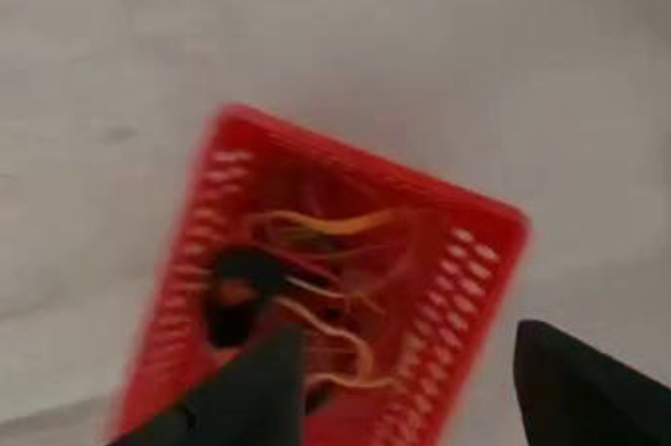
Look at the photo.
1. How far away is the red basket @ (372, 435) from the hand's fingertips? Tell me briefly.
Looks like 0.192m.
